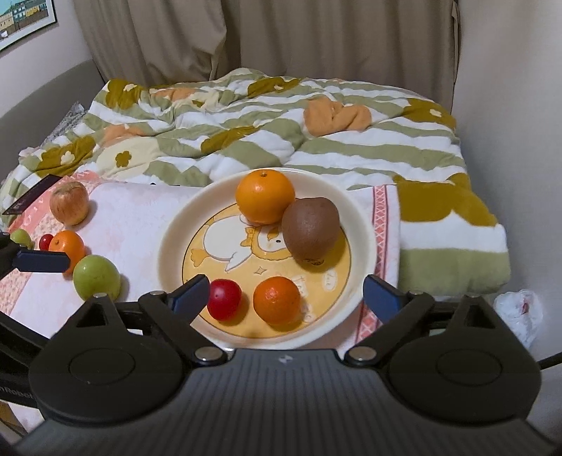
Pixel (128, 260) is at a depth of 26.2 centimeters.
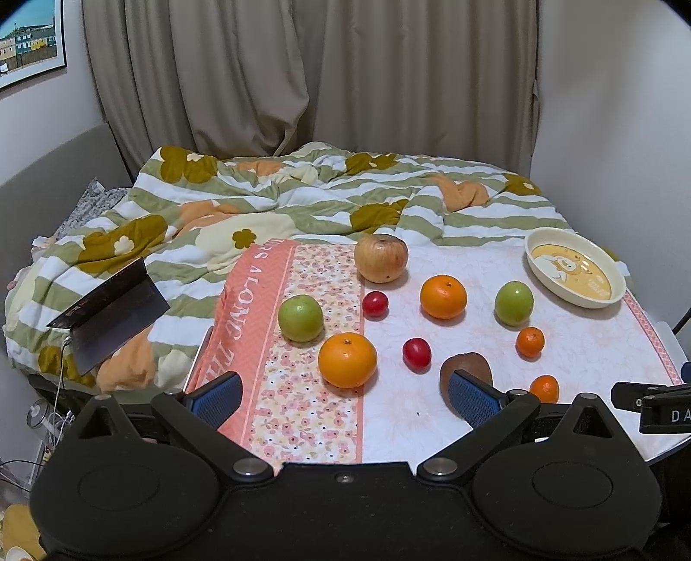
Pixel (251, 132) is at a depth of 128.5 centimeters.
